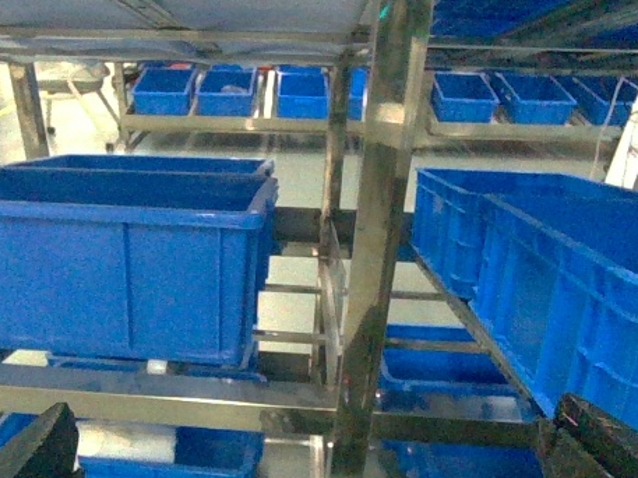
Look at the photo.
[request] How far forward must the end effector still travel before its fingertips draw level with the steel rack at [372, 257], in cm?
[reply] 35.9 cm
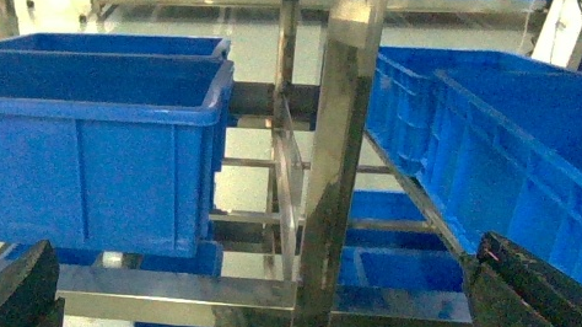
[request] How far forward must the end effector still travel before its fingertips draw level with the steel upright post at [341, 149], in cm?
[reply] 26.7 cm
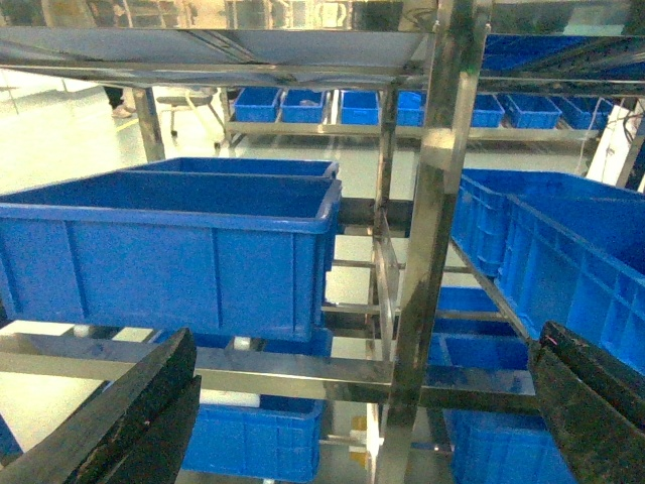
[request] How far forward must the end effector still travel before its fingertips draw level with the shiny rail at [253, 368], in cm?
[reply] 28.7 cm
